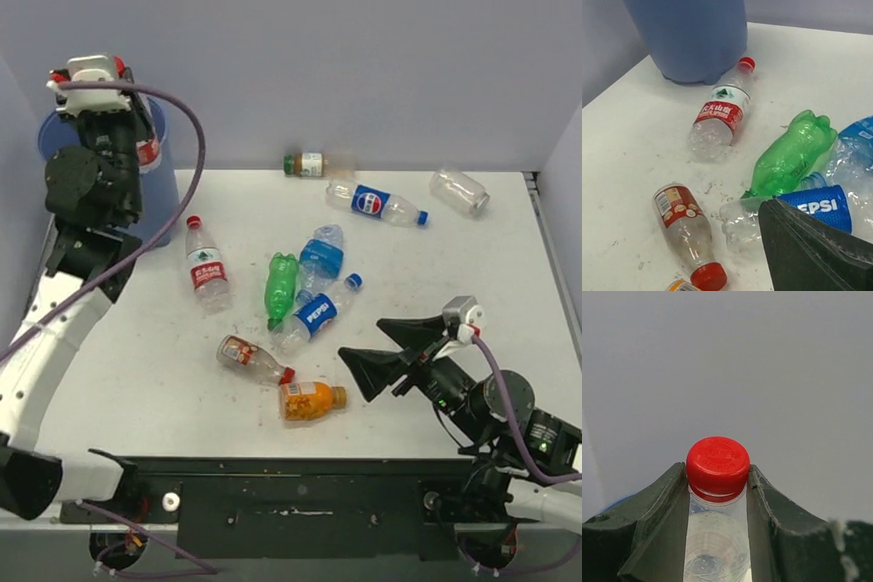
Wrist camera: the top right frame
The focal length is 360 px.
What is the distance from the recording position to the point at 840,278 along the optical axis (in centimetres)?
8.7

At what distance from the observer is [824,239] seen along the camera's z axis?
10.1 cm

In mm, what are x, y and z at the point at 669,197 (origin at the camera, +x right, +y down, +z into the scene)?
(-76, 68, 464)

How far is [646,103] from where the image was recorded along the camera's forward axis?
2.423 ft

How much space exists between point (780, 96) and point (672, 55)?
0.215 metres

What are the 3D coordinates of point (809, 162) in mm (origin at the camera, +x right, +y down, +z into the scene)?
(103, 23, 485)

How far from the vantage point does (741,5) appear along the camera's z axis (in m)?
0.680

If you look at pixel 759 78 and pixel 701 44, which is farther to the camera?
pixel 759 78

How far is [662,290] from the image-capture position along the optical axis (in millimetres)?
430

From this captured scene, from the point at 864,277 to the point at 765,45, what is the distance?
75.3 cm

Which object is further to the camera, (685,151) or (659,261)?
(685,151)

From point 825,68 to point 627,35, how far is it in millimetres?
484

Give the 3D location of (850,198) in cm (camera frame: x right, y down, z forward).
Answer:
(14.7, 6.5, 46.5)

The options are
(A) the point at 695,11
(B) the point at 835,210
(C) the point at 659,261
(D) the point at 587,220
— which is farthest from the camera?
(A) the point at 695,11

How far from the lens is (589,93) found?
83.7 centimetres

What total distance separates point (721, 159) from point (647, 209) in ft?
0.457

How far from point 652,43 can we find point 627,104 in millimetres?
149

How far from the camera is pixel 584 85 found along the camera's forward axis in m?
0.820

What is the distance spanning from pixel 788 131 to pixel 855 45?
311mm

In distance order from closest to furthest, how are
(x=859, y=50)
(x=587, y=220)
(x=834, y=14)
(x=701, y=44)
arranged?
(x=587, y=220), (x=701, y=44), (x=859, y=50), (x=834, y=14)

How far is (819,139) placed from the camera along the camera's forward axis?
491mm

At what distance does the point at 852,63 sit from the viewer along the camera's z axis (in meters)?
0.675

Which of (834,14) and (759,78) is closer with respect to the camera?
(759,78)
